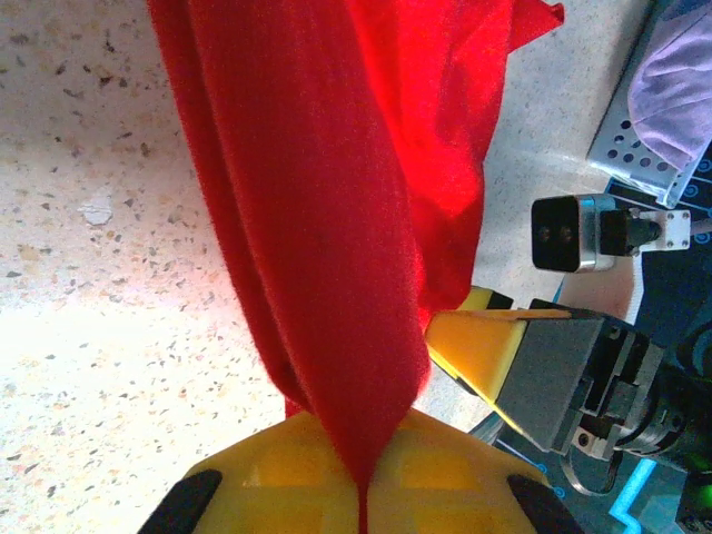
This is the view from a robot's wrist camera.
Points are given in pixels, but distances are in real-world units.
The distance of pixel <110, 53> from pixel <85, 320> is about 0.071 meters.
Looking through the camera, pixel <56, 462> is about 0.133 meters away.
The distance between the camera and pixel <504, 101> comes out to 0.258 meters.
